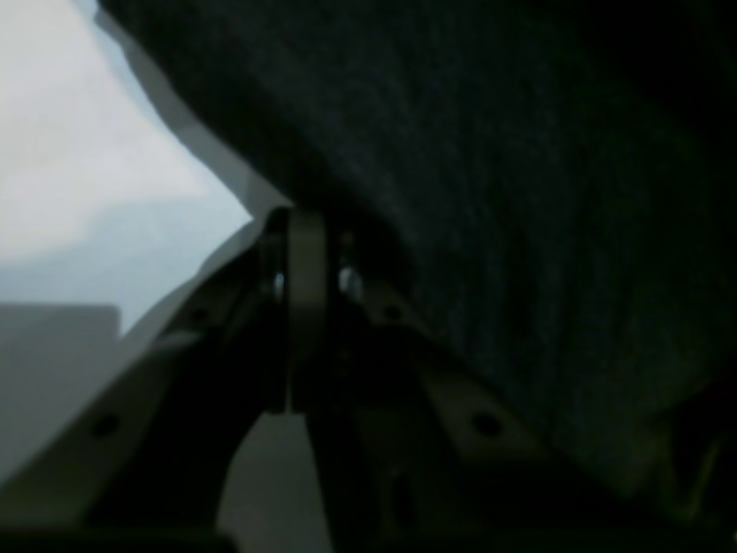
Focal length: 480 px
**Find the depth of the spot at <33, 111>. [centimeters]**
10 centimeters

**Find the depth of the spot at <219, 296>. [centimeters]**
9 centimeters

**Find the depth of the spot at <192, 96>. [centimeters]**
11 centimeters

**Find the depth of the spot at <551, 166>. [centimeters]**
15 centimeters

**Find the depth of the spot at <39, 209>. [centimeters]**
10 centimeters

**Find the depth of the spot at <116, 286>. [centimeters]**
11 centimeters

